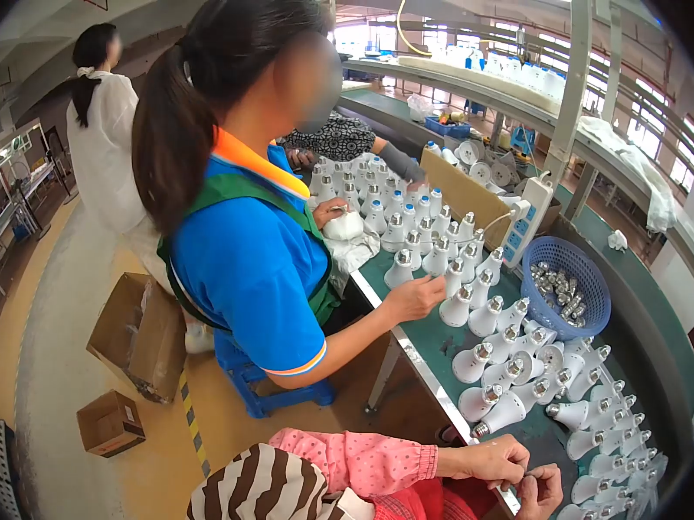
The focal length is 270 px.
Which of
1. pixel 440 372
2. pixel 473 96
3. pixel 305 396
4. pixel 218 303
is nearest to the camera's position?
pixel 218 303

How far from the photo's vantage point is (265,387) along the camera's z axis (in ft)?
2.63

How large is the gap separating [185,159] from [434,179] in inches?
28.30

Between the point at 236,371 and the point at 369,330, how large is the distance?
1.565 feet

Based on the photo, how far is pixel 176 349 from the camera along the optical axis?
1.12m

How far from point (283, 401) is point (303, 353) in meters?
0.73

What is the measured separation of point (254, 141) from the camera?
0.948 ft

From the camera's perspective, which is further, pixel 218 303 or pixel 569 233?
pixel 569 233

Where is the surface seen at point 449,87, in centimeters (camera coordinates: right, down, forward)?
(29.8, -48.6, 59.7)

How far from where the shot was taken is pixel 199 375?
1113 mm

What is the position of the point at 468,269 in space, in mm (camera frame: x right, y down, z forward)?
(279, 21, 564)

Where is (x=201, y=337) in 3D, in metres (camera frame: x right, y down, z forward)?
(-0.695, 0.374, 1.104)

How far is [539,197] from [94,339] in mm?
1809

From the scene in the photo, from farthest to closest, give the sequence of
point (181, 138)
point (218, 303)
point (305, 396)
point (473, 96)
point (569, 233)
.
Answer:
1. point (305, 396)
2. point (569, 233)
3. point (473, 96)
4. point (218, 303)
5. point (181, 138)

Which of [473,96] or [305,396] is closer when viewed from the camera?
[473,96]

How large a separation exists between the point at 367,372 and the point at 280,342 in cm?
85.3

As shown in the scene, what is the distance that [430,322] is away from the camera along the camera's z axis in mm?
502

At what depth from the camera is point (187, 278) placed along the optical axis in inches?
10.99

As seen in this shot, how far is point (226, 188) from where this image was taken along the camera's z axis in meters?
0.25

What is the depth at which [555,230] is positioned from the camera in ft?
2.23

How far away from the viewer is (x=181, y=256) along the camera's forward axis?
265mm

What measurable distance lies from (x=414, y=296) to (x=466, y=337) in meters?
0.16
